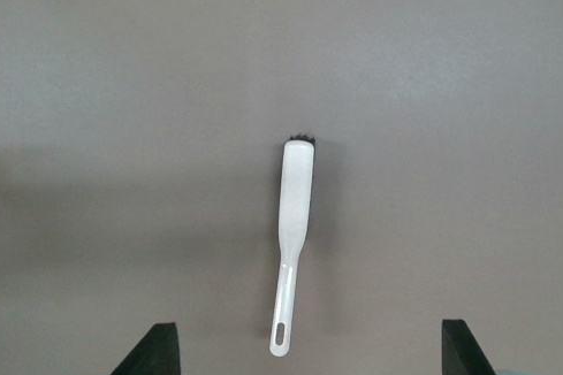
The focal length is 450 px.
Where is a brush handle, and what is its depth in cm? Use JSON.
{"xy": [287, 273], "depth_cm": 59.4}
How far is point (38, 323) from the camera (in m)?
0.655
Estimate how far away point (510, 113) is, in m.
0.610
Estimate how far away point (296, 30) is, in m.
0.598
